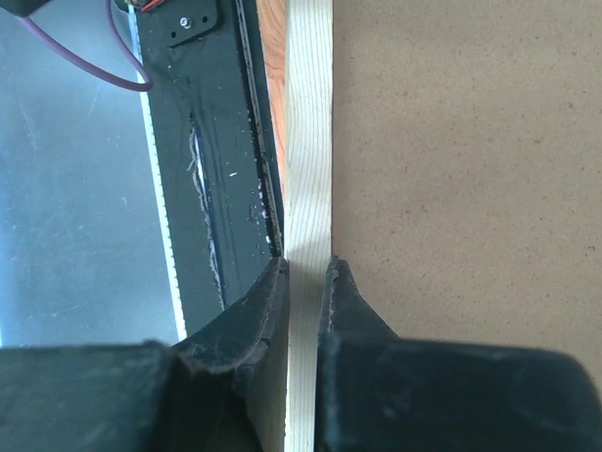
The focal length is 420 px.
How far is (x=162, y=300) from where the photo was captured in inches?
17.84

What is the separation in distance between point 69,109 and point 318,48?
0.48 m

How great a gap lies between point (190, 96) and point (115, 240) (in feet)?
0.61

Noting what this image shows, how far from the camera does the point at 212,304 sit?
0.42 metres

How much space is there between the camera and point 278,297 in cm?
11.1

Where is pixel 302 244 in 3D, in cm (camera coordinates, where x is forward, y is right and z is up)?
(14.1, 0.1, -0.6)

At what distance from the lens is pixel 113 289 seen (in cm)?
48.9

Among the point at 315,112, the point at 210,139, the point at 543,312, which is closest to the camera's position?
the point at 315,112

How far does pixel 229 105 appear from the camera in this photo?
0.40 metres

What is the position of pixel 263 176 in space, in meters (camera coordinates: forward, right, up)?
(0.388, -0.034, 0.045)

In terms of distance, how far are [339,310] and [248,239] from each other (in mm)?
308

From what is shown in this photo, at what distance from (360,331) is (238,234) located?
0.33 meters

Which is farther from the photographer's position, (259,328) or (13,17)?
(13,17)

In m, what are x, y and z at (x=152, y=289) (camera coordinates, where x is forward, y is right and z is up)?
(0.460, -0.160, -0.068)

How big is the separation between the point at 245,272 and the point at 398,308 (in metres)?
0.25

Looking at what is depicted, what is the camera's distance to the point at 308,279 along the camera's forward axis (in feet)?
0.47

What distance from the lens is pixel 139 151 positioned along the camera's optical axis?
45.6 centimetres

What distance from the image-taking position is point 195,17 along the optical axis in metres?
0.41

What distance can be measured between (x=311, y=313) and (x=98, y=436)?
0.12m

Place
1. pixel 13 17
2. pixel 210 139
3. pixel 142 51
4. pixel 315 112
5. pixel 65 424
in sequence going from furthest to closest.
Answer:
pixel 13 17, pixel 142 51, pixel 210 139, pixel 315 112, pixel 65 424

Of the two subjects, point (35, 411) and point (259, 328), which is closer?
point (35, 411)

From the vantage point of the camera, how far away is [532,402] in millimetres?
30

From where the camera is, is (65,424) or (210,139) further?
(210,139)
